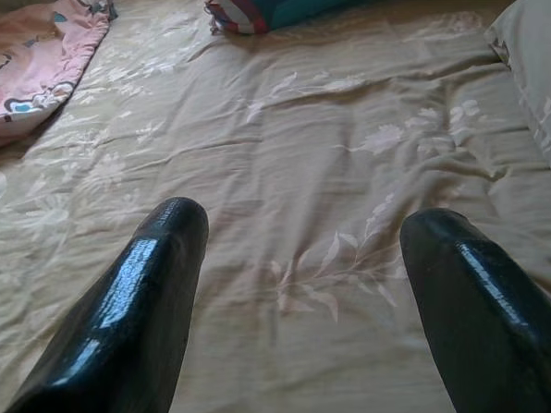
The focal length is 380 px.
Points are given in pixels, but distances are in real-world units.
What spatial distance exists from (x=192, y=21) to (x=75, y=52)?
0.304 metres

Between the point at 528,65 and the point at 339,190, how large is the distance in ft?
0.978

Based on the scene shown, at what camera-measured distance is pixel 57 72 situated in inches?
33.69

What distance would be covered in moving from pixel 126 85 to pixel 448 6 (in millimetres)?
682

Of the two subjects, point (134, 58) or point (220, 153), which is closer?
point (220, 153)

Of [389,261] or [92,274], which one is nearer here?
[389,261]

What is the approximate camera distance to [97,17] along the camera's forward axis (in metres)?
1.014

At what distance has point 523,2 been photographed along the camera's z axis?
0.526 m

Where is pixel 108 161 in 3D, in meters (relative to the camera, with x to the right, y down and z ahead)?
(-0.282, -0.077, 0.619)

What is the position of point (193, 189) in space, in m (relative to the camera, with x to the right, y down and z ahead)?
(-0.118, -0.024, 0.529)

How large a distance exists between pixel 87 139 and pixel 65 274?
310mm

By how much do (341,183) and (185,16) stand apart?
30.28 inches

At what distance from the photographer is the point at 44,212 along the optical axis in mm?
561

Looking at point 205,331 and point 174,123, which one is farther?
point 174,123

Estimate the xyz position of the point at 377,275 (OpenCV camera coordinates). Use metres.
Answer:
(0.106, 0.072, 0.380)

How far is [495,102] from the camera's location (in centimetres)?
51.9

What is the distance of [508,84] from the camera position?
53.0cm

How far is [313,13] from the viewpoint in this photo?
0.778 meters

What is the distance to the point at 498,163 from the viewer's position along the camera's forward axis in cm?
45.1

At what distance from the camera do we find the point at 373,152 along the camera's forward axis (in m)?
0.509

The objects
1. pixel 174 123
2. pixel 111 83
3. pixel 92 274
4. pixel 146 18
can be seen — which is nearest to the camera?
pixel 92 274

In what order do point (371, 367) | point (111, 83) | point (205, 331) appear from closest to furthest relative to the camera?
point (371, 367), point (205, 331), point (111, 83)

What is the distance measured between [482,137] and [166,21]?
0.856 meters
